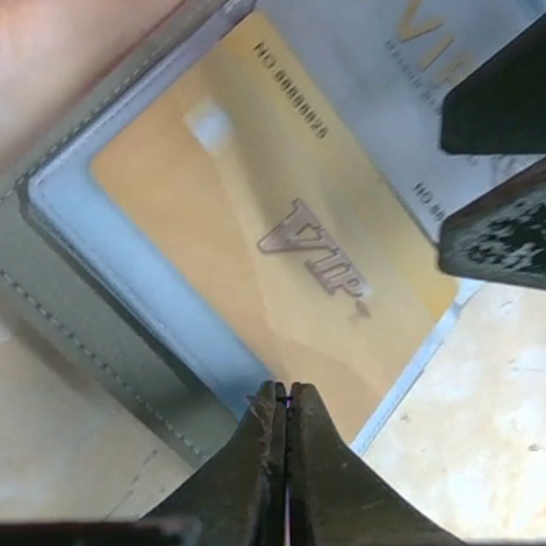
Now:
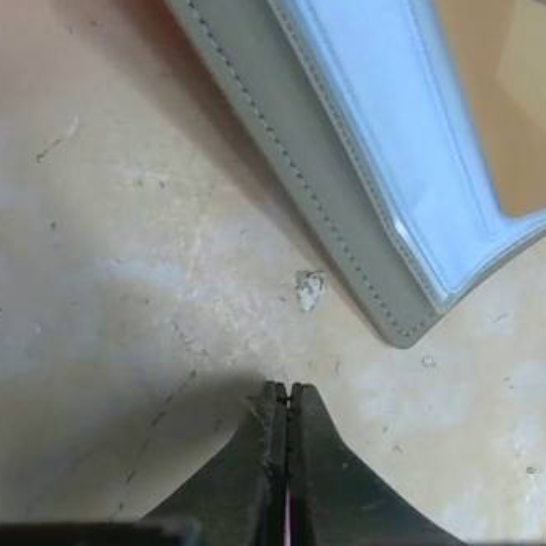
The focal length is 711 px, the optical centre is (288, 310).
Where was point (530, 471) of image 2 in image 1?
[533, 449]
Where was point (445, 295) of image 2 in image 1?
hidden
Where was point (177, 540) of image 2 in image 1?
on the gripper
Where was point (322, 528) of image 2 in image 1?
on the gripper
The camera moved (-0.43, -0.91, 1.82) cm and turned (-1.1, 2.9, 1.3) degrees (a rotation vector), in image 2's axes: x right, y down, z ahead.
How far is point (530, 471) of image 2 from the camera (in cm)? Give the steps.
Same point in image 1: (533, 449)
Lens distortion: small
Corrected for the turn = (533, 449) rotated by (1.1, -2.9, -1.3) degrees = (495, 428)
Disparity in y = 428 - 471 = -43 px
Pixels from centre = 428 - 310 = 118 px
Depth = (focal length · move down - pixels from centre · move ahead) / disparity = (711 · (-0.91) - 118 · 1.82) / (-43) = (-647.01 - 214.76) / (-43) = -861.77 / (-43) = 20.0 cm
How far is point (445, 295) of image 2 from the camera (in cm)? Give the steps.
Same point in image 1: hidden, so can't triangulate
Depth ≈ 16.6 cm
